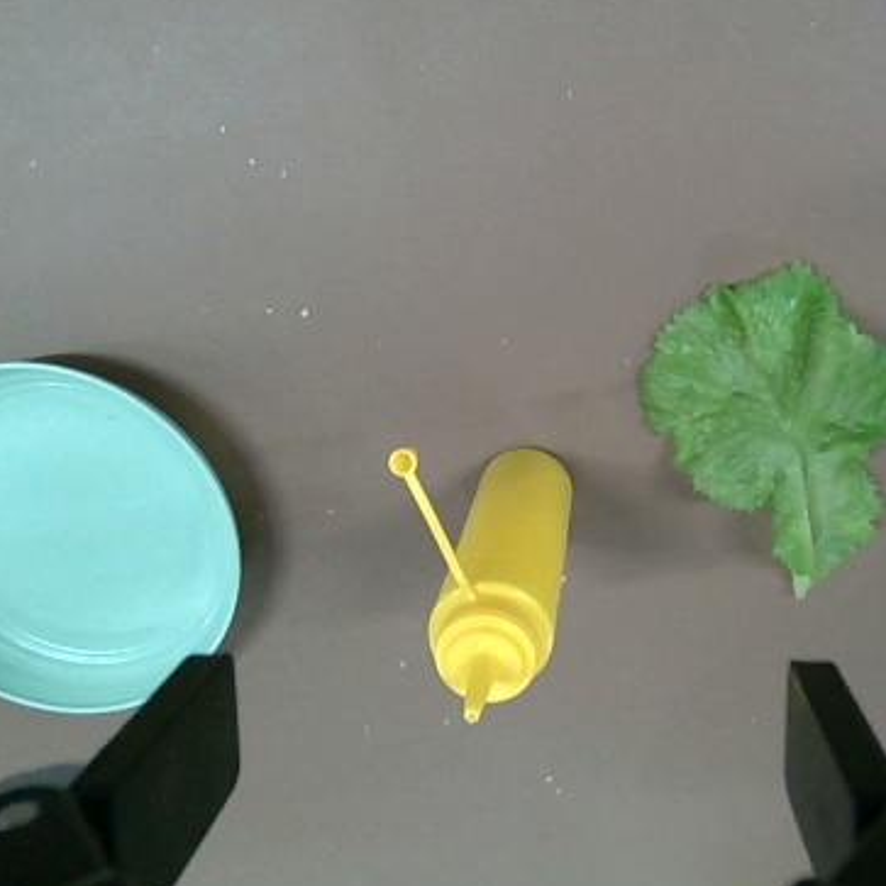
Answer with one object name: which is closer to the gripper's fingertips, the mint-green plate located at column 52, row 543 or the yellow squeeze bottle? The yellow squeeze bottle
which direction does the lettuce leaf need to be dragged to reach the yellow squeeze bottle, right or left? Left
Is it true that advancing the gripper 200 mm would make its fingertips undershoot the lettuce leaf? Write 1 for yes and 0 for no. 1
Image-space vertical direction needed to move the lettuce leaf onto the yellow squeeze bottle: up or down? Down
